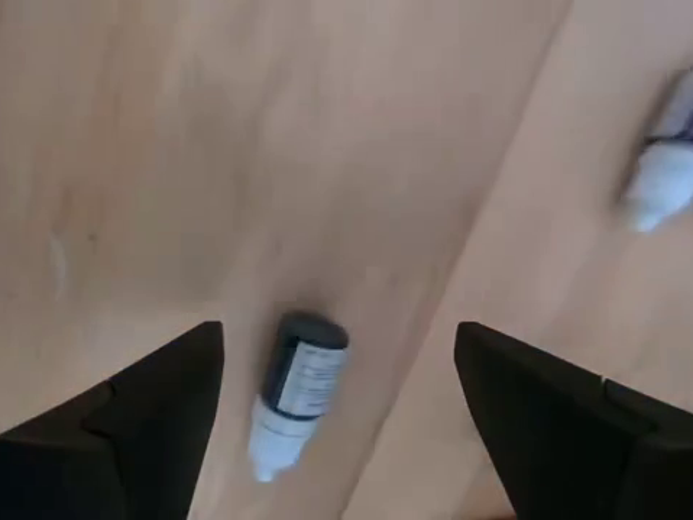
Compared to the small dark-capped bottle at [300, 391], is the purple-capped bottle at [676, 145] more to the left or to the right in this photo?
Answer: Right
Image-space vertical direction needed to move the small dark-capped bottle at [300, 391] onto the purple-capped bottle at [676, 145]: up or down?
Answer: Up
